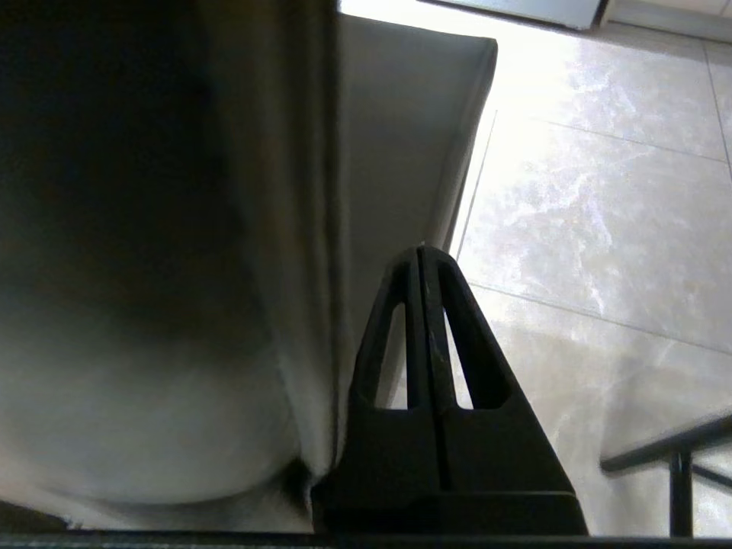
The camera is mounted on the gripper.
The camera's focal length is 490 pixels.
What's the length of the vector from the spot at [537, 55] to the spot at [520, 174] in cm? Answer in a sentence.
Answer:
distance from the spot at [537, 55] to the spot at [520, 174] is roughly 55 cm
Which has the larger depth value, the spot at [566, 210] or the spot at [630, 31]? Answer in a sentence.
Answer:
Ranking the spot at [566, 210] and the spot at [630, 31] by depth, the farther comes out as the spot at [630, 31].
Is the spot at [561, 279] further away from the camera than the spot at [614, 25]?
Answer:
nope
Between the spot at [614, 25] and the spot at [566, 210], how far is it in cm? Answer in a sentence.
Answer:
The actual distance between the spot at [566, 210] and the spot at [614, 25] is close to 91 cm.
